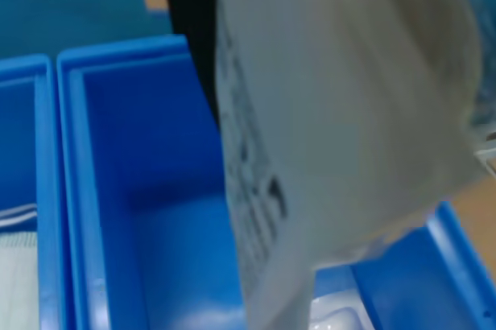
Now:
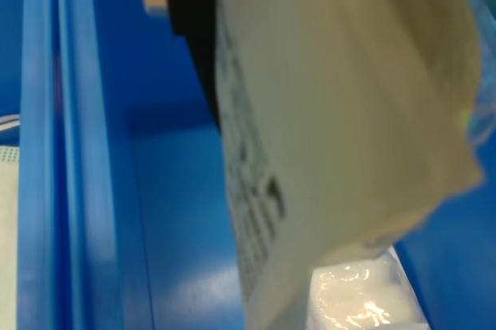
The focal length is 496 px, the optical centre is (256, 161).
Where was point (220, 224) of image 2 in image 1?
[210, 289]
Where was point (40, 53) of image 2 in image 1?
[50, 185]
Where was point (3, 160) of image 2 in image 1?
[25, 245]
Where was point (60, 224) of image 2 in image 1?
[70, 329]
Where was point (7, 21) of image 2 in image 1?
[23, 137]
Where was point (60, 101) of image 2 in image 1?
[67, 224]
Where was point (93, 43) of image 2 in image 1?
[91, 172]
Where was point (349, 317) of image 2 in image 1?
out of view
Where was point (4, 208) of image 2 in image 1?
[27, 288]
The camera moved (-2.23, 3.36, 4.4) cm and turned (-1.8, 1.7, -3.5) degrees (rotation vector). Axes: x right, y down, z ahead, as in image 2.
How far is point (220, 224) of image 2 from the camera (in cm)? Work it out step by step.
Same point in image 1: (210, 289)
Lens distortion: small
Corrected for the turn = (210, 289) rotated by (1.8, -1.7, 3.5) degrees = (188, 269)
Shift in y = 269 - 224 = 45 px
Pixels from centre = 269 - 161 = 108 px
Depth = (focal length × move down - pixels from centre × move ahead) / shift = (496 × 3.36 - 108 × 4.4) / 45 = (1666.56 - 475.2) / 45 = 1191.36 / 45 = 26.5 cm
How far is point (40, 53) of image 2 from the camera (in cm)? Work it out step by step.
Same point in image 1: (50, 185)
Lens distortion: small
Corrected for the turn = (50, 185) rotated by (1.8, -1.7, 3.5) degrees = (32, 156)
Shift in y = 156 - 53 = 103 px
Pixels from centre = 156 - 161 = -5 px
Depth = (focal length × move down - pixels from centre × move ahead) / shift = (496 × 3.36 - (-5) × 4.4) / 103 = (1666.56 - (-22)) / 103 = 1688.56 / 103 = 16.4 cm
